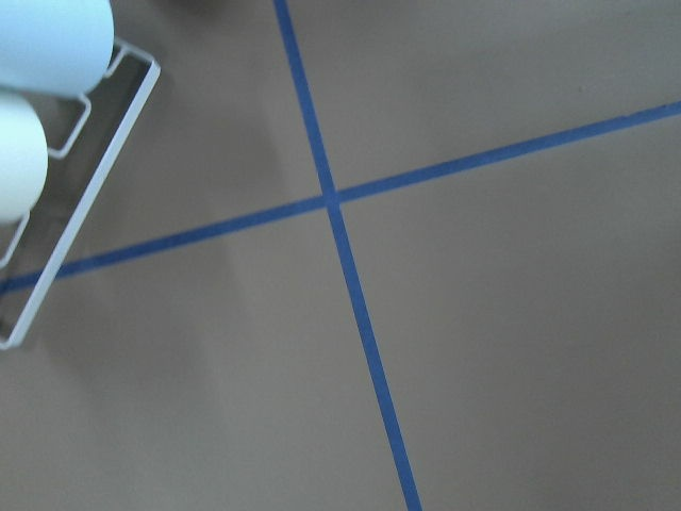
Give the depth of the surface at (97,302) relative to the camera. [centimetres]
36.0 centimetres
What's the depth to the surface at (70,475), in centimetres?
35.2 centimetres
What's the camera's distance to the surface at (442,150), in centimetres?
37.4 centimetres
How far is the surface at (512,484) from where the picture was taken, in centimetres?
36.0 centimetres
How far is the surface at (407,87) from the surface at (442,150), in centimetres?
5.5 centimetres
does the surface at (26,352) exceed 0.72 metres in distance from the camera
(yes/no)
no
